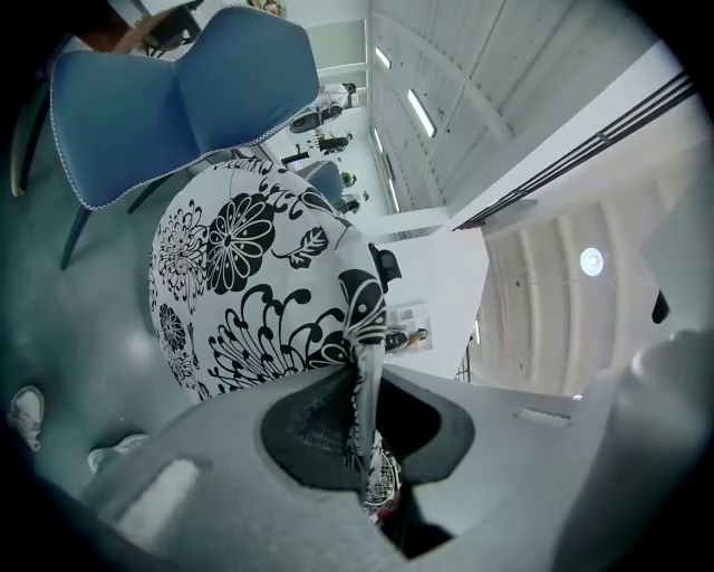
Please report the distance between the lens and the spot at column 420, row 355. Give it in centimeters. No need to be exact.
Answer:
318 cm
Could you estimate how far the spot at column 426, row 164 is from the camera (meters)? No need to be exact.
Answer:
2.92 m
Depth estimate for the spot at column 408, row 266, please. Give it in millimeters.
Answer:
3246 mm
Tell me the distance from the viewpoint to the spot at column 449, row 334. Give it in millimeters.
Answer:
3227 mm
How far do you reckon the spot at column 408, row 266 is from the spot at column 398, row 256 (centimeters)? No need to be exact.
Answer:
28 cm
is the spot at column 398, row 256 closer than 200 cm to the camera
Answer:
nope
